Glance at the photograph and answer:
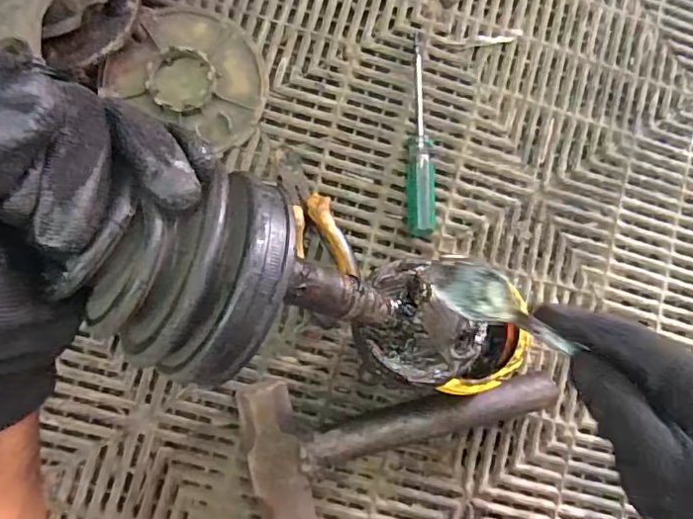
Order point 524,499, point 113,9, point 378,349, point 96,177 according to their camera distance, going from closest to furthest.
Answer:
point 96,177 < point 378,349 < point 113,9 < point 524,499

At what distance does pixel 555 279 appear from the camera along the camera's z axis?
1.681 ft

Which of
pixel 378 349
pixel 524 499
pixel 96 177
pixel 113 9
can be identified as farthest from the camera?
pixel 524 499

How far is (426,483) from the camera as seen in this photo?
0.488 meters

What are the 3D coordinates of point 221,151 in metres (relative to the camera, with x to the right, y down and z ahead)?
(-0.108, -0.095, 0.487)

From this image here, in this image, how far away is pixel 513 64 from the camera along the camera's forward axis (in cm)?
52.0

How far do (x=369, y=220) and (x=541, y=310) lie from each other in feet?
0.730

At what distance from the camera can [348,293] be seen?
300 mm

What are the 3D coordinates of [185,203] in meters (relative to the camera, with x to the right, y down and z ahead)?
(-0.054, -0.019, 0.189)

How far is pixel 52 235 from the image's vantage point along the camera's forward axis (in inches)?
6.83

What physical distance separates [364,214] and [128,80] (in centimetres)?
23.7

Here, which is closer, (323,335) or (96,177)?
(96,177)

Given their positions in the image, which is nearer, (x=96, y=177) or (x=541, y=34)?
(x=96, y=177)

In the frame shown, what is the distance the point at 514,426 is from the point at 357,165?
27.4 centimetres

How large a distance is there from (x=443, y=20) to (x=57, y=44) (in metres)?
0.328

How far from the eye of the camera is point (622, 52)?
1.740 feet

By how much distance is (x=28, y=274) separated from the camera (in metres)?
0.188

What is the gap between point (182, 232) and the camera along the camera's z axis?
202 mm

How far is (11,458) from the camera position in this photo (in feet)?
0.714

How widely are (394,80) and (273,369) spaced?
0.282 metres

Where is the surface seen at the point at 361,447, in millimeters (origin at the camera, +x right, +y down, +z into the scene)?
(13, 148, 447)

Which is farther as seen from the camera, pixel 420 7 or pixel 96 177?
pixel 420 7

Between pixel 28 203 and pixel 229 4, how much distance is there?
0.398 metres
